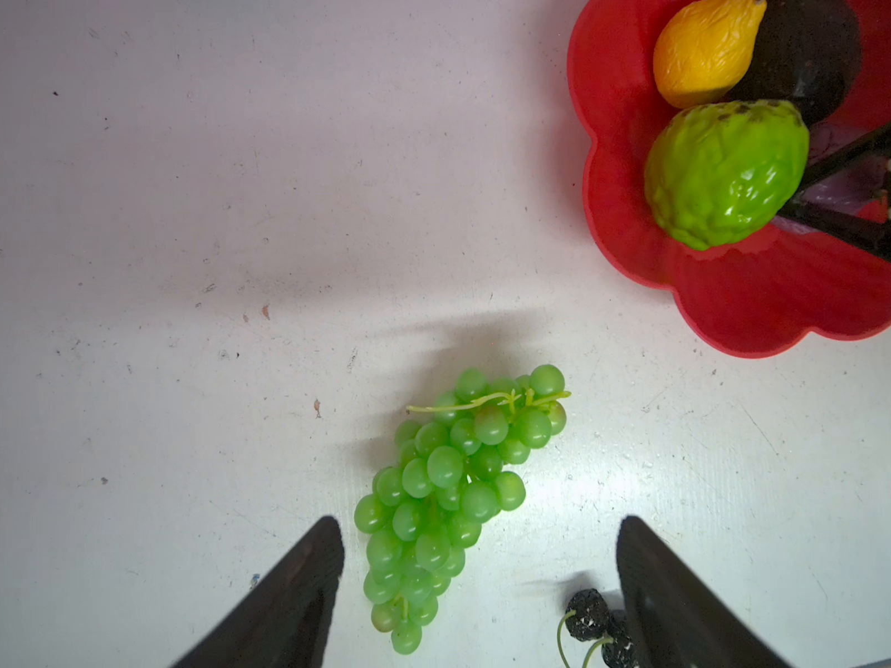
### Would the yellow fruit at (704, 49) be described as being to the right of the gripper? Write 1 for yes and 0 for no.
1

### The red scalloped fruit bowl at (778, 286) doesn't move. Which direction in the frame, up or down, does the blackish avocado have to travel to reach it?
down

### With the gripper held still, would the red scalloped fruit bowl at (778, 286) need to move right to line up with it? Write 1 for yes and 0 for no.
0

### So if the arm pushes the gripper 0.3 m forward, do the fingertips end up past the red scalloped fruit bowl at (778, 286) or not? Write 1 for yes and 0 for no.
1

